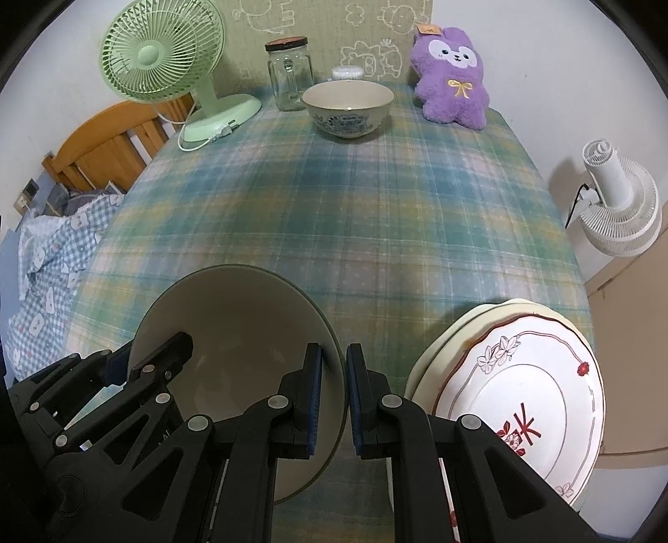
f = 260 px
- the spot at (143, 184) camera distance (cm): 33.7
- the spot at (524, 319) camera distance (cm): 14.5
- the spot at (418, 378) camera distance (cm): 15.2
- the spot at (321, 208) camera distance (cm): 26.8
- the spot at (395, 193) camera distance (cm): 27.2
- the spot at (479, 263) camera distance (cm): 22.6
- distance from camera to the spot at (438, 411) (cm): 12.7
